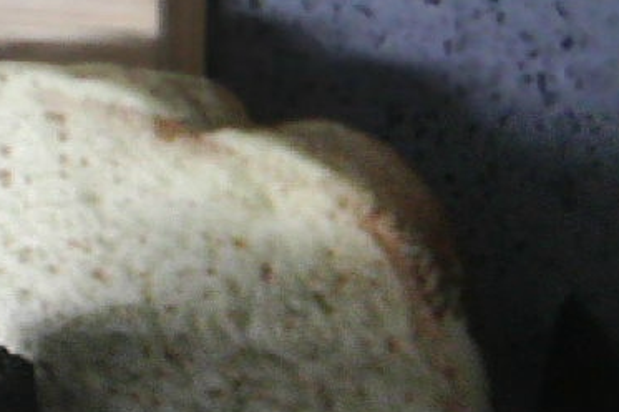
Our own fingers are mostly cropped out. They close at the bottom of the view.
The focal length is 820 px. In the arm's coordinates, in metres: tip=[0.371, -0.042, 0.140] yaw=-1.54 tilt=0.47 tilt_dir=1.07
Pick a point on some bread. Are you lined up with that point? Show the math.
Bread: pixel (226, 293)
Spot straight below the gripper: (287, 399)
Offset right in the image ~ -0.007 m
Offset up in the image ~ 0.016 m
Image right, in the arm's axes = (cos(yaw), sin(yaw)) = (cos(-1.54), sin(-1.54)) = (0.031, -1.000)
Image up, in the arm's axes = (-sin(yaw), cos(yaw)) = (1.000, 0.031)
Move = offset right * image right + offset up * image up = -0.007 * (0.031, -1.000) + 0.016 * (1.000, 0.031) = (0.016, 0.007) m
New position = tip + move = (0.371, -0.042) + (0.016, 0.007) = (0.387, -0.035) m
Length of the move = sqrt(0.016**2 + 0.007**2) = 0.017 m
Lined up (within 0.02 m)? 0.017 < 0.02, so yes
